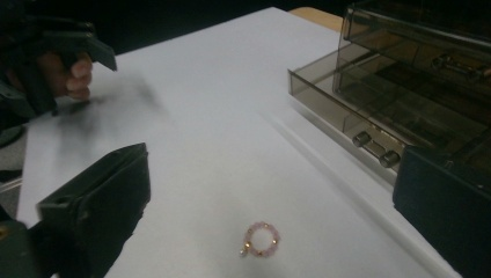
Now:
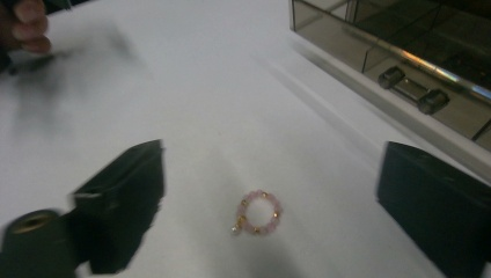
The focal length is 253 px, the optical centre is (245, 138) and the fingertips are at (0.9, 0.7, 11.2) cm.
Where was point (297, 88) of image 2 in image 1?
[293, 139]
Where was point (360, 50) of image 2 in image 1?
[340, 115]
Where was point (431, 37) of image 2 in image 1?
[395, 106]
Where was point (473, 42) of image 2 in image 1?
[423, 113]
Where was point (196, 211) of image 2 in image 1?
[210, 237]
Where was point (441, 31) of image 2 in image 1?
[402, 103]
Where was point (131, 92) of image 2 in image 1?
[155, 135]
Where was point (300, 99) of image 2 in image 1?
[295, 148]
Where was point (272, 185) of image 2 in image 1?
[272, 218]
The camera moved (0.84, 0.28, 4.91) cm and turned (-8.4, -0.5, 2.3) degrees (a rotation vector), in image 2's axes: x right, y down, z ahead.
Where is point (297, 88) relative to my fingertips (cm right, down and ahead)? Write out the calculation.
In image 1: (293, 139)
Lens distortion: small
With the camera's turn undone = (293, 139) rotated by (8.4, 0.5, -2.3) degrees = (295, 100)
Parallax in y = 100 - 88 = 12 px
Pixels from centre = 100 - 138 = -38 px
Depth = (focal length * move down - pixels from centre * move ahead) / parallax = (253 * 0.28 - (-38) * 4.91) / 12 = (70.84 - (-186.58)) / 12 = 257.42 / 12 = 21.5 cm
Right of the camera = (x - centre x) * depth / focal length = (297 - 245) * 21.5 / 253 = 4.4 cm
Down from the camera = (y - centre y) * depth / focal length = (88 - 138) * 21.5 / 253 = -4.2 cm
Offset = (right, down, depth) - fingertips = (4.4, -4.2, 21.5) - (0.9, 0.7, 11.2) = (3.5, -4.9, 10.3) cm
Between the fingers? no
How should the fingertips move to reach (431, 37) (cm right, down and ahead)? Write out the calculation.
In image 1: (395, 106)
Lens distortion: small
With the camera's turn undone = (395, 106) rotated by (8.4, 0.5, -2.3) degrees = (401, 61)
Parallax in x = 401 - 431 = -30 px
Pixels from centre = 401 - 245 = 156 px
Depth = (focal length * move right - pixels from centre * move ahead) / parallax = (253 * 0.84 - 156 * 4.91) / (-30) = (212.52 - 765.96) / (-30) = -553.44 / (-30) = 18.4 cm
Right of the camera: about 13.7 cm
Down from the camera: about -7.5 cm
Offset = (right, down, depth) - fingertips = (13.7, -7.5, 18.4) - (0.9, 0.7, 11.2) = (12.8, -8.2, 7.2) cm
Between the fingers? no
